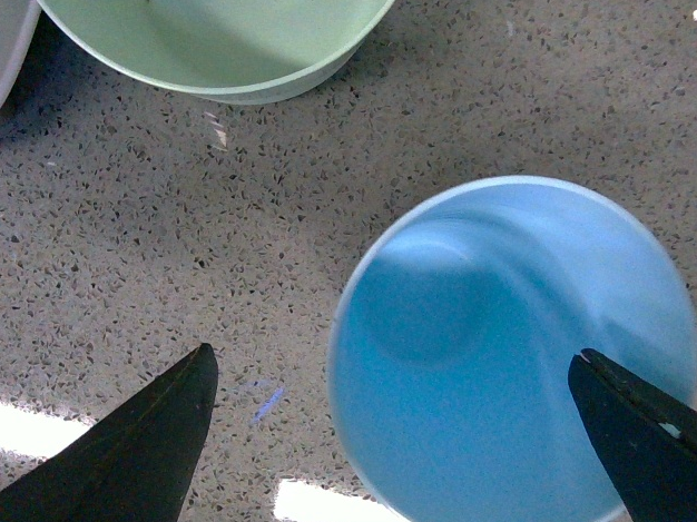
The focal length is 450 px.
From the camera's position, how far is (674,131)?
0.18m

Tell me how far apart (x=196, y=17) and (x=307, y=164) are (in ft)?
0.23

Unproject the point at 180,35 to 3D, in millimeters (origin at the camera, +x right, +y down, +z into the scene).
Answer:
(-62, -84, 166)

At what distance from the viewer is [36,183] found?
169 mm

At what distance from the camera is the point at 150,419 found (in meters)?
0.07

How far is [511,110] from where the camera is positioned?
177 mm

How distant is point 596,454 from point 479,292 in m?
0.08

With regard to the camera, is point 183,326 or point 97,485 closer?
point 97,485

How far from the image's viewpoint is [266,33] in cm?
17.0

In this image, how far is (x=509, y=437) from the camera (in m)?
0.12

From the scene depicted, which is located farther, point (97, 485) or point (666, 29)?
point (666, 29)

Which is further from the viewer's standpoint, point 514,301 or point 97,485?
point 514,301

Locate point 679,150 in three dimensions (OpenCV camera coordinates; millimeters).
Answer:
(135, -45, 179)

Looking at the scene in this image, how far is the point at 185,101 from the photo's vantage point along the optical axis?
17.1 cm

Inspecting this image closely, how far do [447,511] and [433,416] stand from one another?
0.04 meters

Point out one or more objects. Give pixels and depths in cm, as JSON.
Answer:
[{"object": "green bowl", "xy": [217, 40], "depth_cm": 16.9}]

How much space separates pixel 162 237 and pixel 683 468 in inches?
6.55

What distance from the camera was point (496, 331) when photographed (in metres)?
0.16
